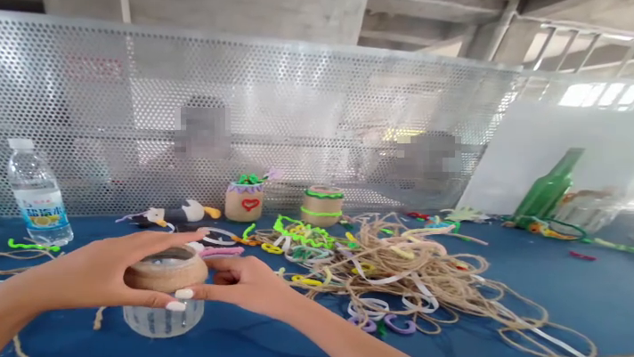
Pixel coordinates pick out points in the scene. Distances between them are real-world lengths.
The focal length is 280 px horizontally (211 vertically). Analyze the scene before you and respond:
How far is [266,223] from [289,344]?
531 mm

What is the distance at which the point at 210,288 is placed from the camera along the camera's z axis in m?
0.219

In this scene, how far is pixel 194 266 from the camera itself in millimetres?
228

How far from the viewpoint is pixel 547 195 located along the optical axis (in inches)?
37.00

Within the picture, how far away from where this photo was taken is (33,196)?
1.198 ft

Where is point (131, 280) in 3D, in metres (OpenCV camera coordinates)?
(-0.157, 0.112, 0.197)

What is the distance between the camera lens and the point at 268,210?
824 mm

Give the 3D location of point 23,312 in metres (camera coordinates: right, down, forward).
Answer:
(-0.191, 0.111, 0.122)

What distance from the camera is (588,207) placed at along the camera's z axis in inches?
38.76

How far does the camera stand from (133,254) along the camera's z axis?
7.32 inches

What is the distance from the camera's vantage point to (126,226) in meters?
0.544

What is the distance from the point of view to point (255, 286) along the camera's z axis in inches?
9.27

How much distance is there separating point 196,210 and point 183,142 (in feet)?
2.543

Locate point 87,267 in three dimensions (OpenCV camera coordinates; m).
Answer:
(-0.164, 0.079, 0.159)

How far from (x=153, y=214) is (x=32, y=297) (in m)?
0.490
